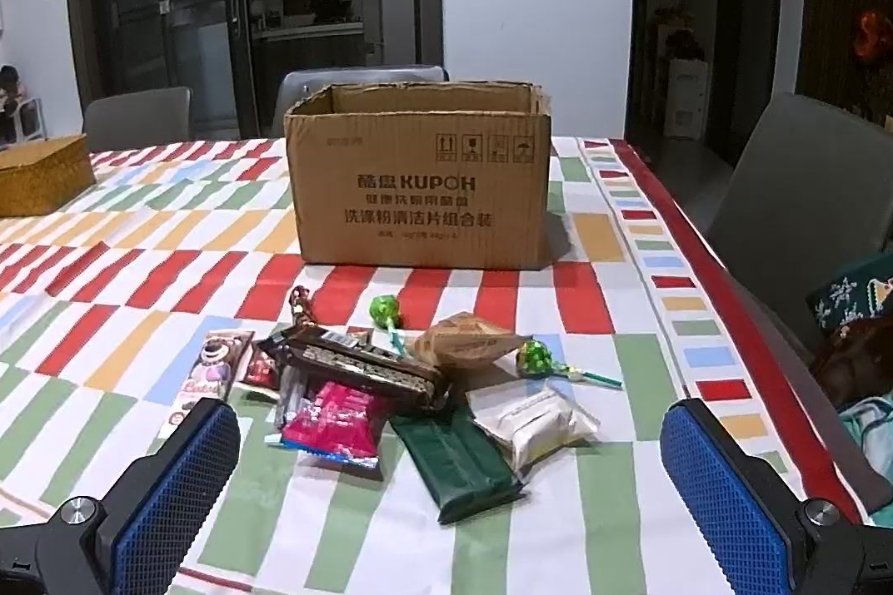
Scanned at equal distance, which of the cardboard box at 426,173 or the white sachet at 533,424 would fill more pixels of a time-of-flight sensor's image?
the cardboard box
If the camera pans right, will the wicker box at 24,180 drift toward the middle of the frame?
no
